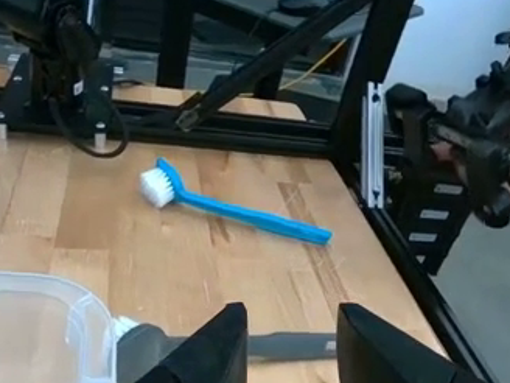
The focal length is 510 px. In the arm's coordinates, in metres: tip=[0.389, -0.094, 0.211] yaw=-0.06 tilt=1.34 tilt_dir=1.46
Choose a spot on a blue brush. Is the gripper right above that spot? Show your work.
Blue brush: at (164, 190)
Going straight down, the gripper lands: below the image
Gap right in the image ~ -0.053 m
Gap up in the image ~ 0.378 m
Image right, in the arm's axes = (cos(yaw), sin(yaw)) = (cos(-0.06), sin(-0.06)) = (0.998, -0.060)
Image up, in the arm's axes = (-sin(yaw), cos(yaw)) = (0.060, 0.998)
Move = gap right * image right + gap up * image up = -0.053 * (0.998, -0.060) + 0.378 * (0.060, 0.998) = (-0.030, 0.380) m
Goal = tip + move = (0.389, -0.094) + (-0.030, 0.380) = (0.359, 0.286) m
Length of the move = sqrt((-0.030)**2 + 0.380**2) = 0.381 m
Lined up (within 0.02 m)? 0.381 >= 0.02, so no
